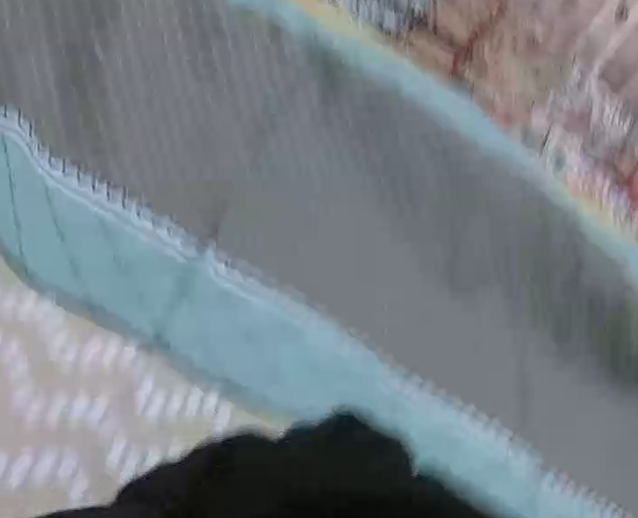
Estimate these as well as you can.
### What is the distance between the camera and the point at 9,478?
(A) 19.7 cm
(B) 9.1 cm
A

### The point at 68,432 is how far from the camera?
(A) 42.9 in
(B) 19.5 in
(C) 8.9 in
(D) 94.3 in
C

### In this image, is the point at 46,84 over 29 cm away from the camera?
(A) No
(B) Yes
B

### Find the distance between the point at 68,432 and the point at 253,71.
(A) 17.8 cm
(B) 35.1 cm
B

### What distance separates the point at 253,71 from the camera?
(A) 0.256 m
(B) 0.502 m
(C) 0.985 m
B

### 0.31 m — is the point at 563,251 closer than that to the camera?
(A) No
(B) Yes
A

